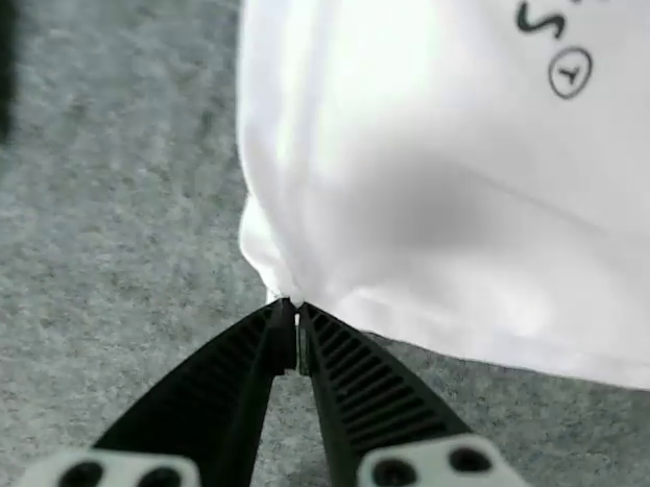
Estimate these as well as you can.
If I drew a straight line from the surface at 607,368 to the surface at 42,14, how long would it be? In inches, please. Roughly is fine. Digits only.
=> 8
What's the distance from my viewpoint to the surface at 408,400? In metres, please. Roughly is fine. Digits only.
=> 0.09
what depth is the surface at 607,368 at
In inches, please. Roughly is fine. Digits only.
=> 7
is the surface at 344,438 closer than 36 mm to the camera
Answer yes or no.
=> No.
